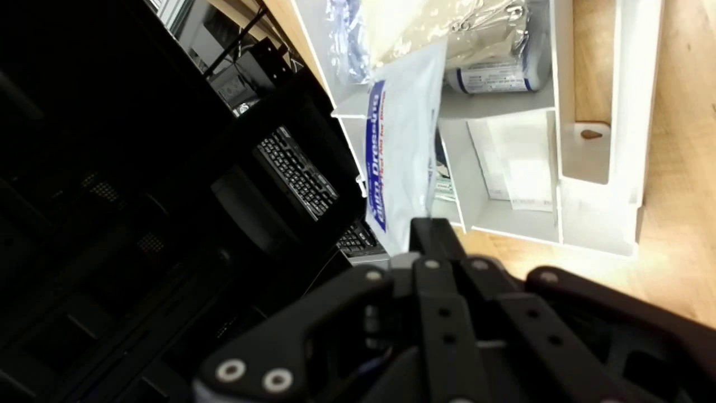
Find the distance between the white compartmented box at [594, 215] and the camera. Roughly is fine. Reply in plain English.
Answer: The z-distance from the camera to the white compartmented box at [594, 215] is 10 in.
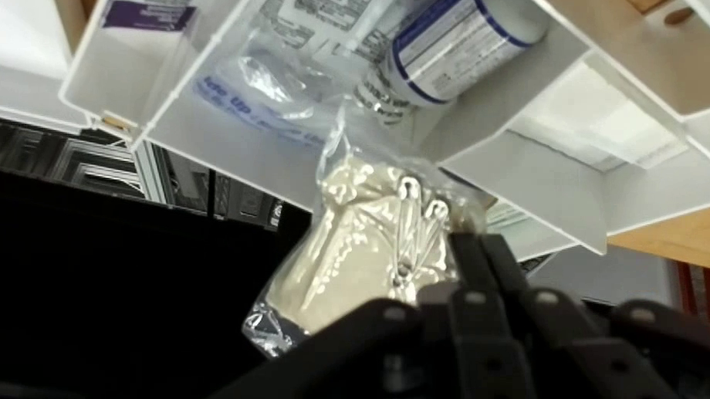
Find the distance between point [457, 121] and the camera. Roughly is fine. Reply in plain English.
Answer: The z-distance from the camera to point [457, 121] is 8 in.
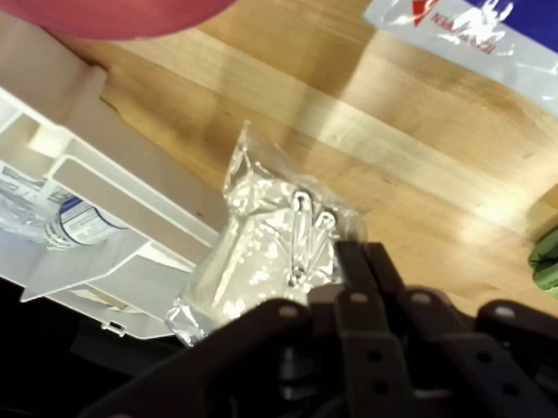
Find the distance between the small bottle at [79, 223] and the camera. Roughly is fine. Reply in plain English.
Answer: The z-distance from the camera to the small bottle at [79, 223] is 10 in.
